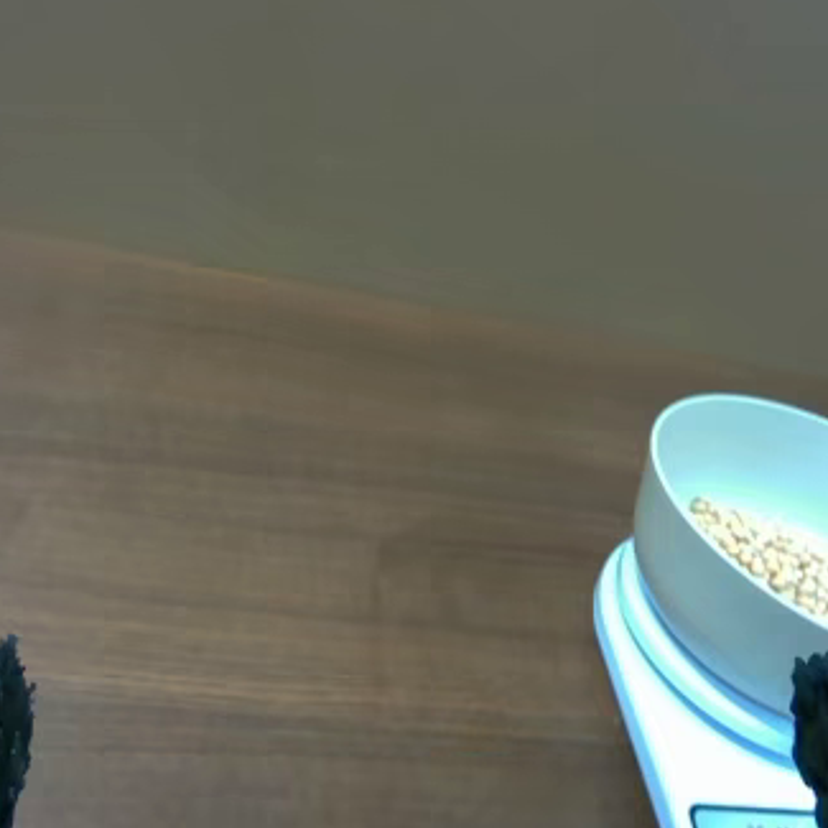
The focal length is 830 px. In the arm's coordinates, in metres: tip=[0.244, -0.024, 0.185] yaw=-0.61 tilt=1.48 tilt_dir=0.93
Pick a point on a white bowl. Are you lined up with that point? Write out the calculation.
White bowl: at (750, 452)
Spot straight below the gripper: below the picture
Error right in the picture ≈ 0.193 m
Error up in the picture ≈ 0.277 m
Picture right, in the arm's axes = (cos(yaw), sin(yaw)) = (cos(-0.61), sin(-0.61)) = (0.820, -0.573)
Picture up, in the arm's axes = (-sin(yaw), cos(yaw)) = (0.573, 0.820)
Move = error right * picture right + error up * picture up = 0.193 * (0.820, -0.573) + 0.277 * (0.573, 0.820) = (0.317, 0.117) m
Target = tip + move = (0.244, -0.024) + (0.317, 0.117) = (0.561, 0.093) m
Distance to move = sqrt(0.317^2 + 0.117^2) = 0.338 m
Lined up (within 0.02 m)? 0.338 >= 0.02, so no
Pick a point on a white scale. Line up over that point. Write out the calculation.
White scale: at (732, 803)
Spot straight below the gripper: below the picture
Error right in the picture ≈ 0.160 m
Error up in the picture ≈ 0.119 m
Picture right, in the arm's axes = (cos(yaw), sin(yaw)) = (cos(-0.61), sin(-0.61)) = (0.820, -0.573)
Picture up, in the arm's axes = (-sin(yaw), cos(yaw)) = (0.573, 0.820)
Move = error right * picture right + error up * picture up = 0.160 * (0.820, -0.573) + 0.119 * (0.573, 0.820) = (0.199, 0.006) m
Target = tip + move = (0.244, -0.024) + (0.199, 0.006) = (0.443, -0.018) m
Distance to move = sqrt(0.199^2 + 0.006^2) = 0.199 m
Lined up to begin with (within 0.02 m)? 0.199 >= 0.02, so no
